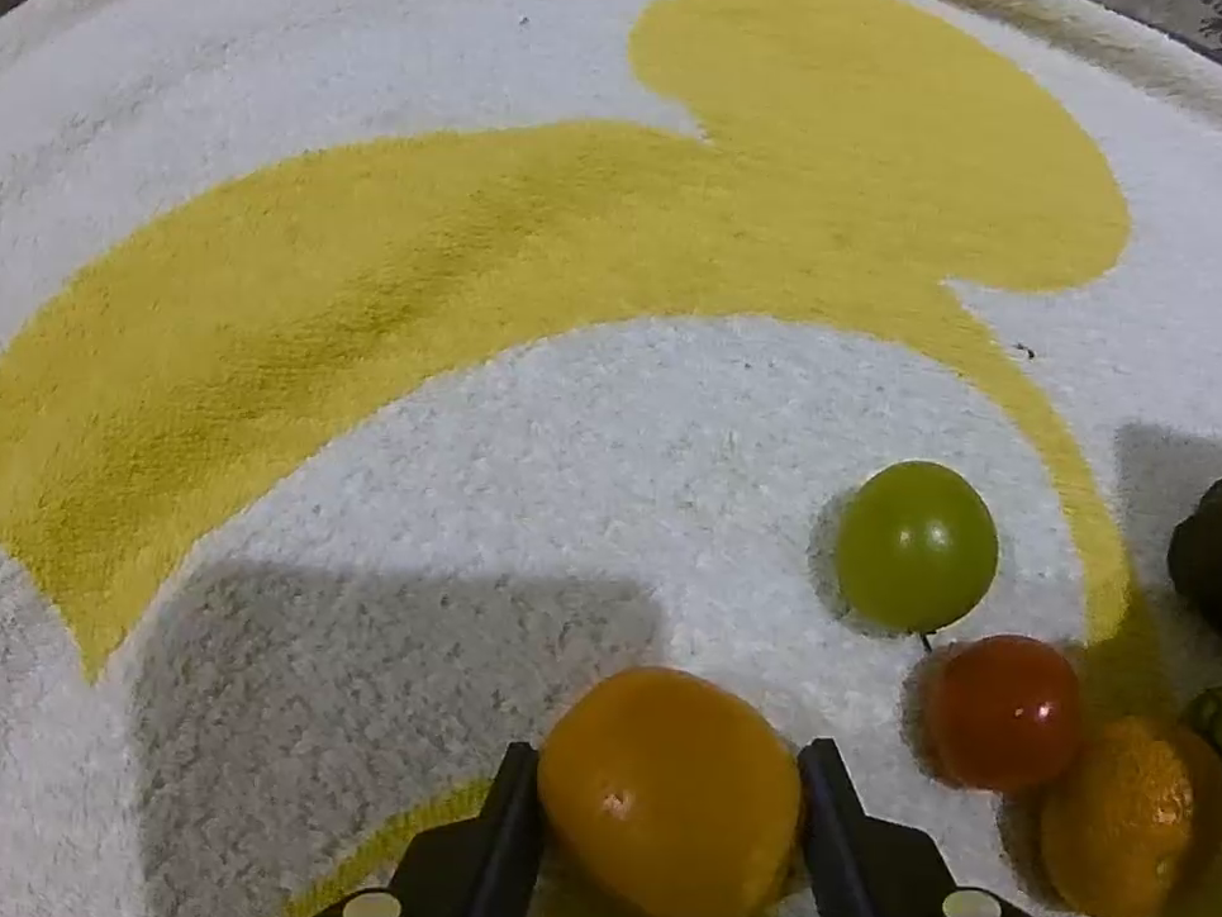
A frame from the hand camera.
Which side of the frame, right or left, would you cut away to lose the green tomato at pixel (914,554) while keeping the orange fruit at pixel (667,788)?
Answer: Right
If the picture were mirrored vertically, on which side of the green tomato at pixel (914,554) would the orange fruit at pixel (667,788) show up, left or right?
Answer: Left
